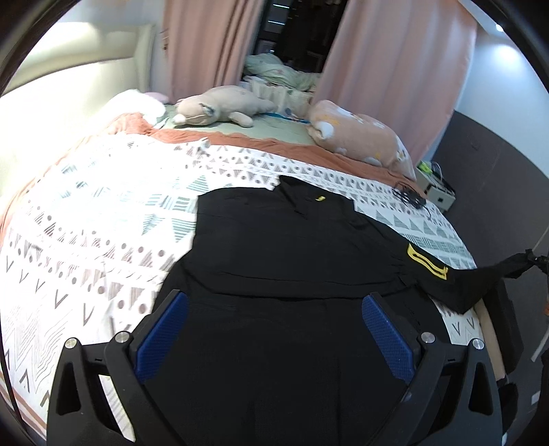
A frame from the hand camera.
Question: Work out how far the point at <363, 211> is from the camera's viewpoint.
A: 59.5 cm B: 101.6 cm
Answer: A

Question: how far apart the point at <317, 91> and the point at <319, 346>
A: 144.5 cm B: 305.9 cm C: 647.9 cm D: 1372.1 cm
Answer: A

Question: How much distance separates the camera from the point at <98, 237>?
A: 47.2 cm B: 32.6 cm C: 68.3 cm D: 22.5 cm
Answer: B

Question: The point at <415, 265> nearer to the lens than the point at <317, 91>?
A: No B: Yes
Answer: B

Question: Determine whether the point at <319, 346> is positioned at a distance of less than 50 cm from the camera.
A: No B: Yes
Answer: B

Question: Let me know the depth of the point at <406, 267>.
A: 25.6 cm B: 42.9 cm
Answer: B

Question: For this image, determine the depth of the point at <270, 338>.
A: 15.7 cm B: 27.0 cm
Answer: B

